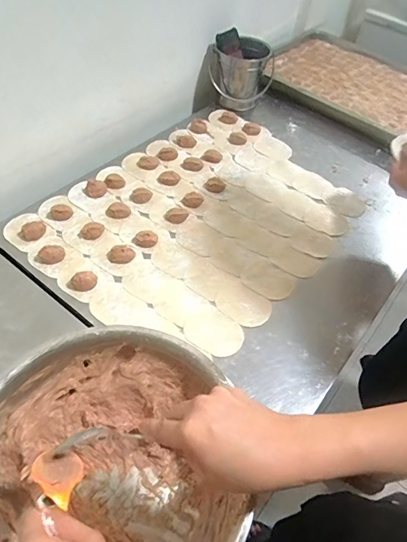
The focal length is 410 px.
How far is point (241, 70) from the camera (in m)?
0.97
